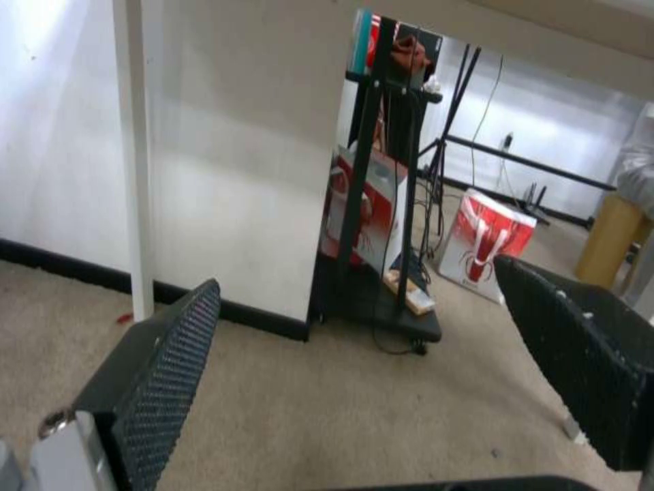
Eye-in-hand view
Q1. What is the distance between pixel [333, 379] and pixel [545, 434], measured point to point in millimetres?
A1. 608 mm

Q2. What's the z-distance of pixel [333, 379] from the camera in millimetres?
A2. 882 mm

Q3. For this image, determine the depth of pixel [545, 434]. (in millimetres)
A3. 923 mm

